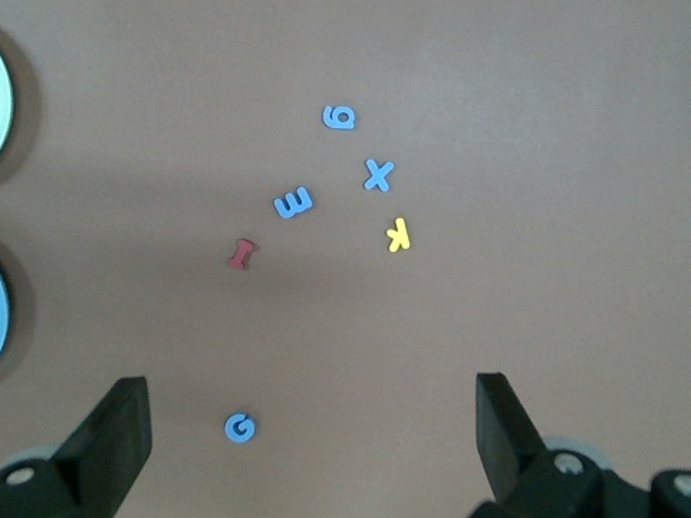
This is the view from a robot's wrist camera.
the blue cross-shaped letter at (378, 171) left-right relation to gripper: right
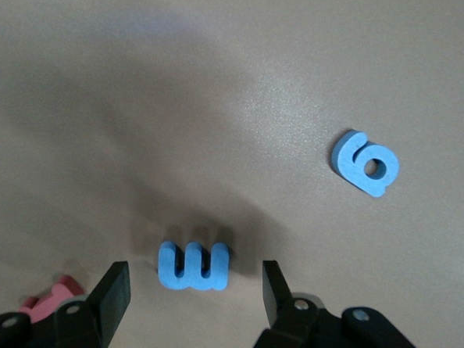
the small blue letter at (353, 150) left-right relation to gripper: right
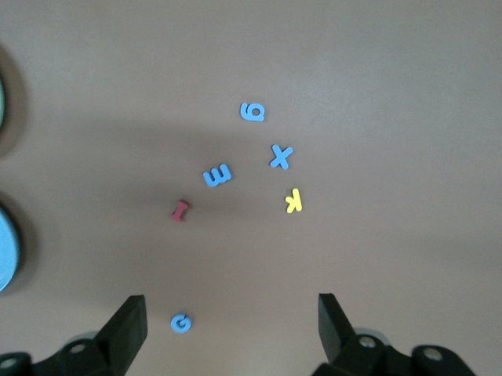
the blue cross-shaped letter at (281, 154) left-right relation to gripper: right
